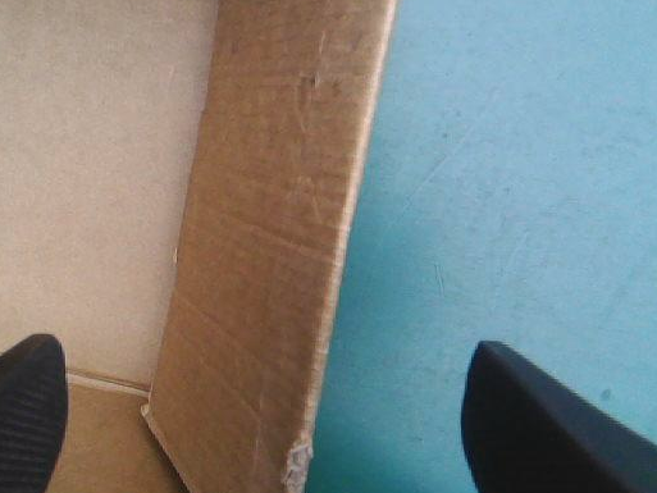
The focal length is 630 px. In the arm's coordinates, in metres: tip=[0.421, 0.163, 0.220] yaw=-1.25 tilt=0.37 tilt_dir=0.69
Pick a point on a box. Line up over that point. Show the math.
Box: at (267, 233)
Going straight down, the gripper lands at: (280, 348)
Error right in the image: about -0.007 m
Error up in the image: about 0.027 m
Image right, in the arm's axes = (cos(yaw), sin(yaw)) = (cos(-1.25), sin(-1.25)) = (0.315, -0.949)
Image up, in the arm's axes = (-sin(yaw), cos(yaw)) = (0.949, 0.315)
Move = error right * image right + error up * image up = -0.007 * (0.315, -0.949) + 0.027 * (0.949, 0.315) = (0.023, 0.015) m
Target = tip + move = (0.421, 0.163) + (0.023, 0.015) = (0.444, 0.178) m
Length of the move = sqrt(0.023^2 + 0.015^2) = 0.027 m
Lined up to begin with (within 0.02 m)? 0.027 >= 0.02, so no
